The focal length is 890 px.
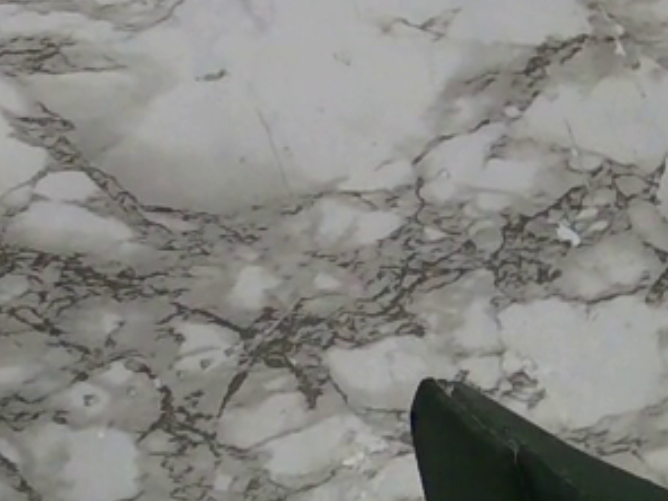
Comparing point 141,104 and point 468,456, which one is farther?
point 141,104

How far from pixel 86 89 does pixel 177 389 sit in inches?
3.81

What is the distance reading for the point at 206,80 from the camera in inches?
11.06

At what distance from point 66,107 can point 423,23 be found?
0.131 meters

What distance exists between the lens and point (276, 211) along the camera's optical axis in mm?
271

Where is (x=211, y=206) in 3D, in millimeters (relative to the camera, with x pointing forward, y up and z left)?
(264, 13, 37)

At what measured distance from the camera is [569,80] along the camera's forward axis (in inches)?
13.16

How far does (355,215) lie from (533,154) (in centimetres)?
7.3

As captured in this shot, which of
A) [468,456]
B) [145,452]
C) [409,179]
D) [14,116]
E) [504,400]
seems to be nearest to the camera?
[468,456]

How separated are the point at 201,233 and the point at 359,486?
8.5cm

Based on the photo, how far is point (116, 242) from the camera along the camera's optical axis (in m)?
0.248

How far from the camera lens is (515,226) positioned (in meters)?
0.300

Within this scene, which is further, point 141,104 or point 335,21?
point 335,21

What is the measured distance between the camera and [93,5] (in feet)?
0.910

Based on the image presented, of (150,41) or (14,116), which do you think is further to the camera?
(150,41)

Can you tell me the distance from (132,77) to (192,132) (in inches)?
1.02

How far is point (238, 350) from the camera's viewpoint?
0.249 m

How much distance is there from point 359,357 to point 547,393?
6.1cm

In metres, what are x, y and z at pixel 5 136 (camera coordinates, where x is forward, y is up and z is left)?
(0.249, 0.034, 0.096)

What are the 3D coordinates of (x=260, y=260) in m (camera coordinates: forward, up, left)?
(0.262, -0.003, 0.022)

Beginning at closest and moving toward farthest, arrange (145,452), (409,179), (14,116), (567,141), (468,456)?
(468,456), (145,452), (14,116), (409,179), (567,141)

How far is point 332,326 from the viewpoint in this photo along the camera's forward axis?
0.263 m

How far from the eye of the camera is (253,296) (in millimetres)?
257
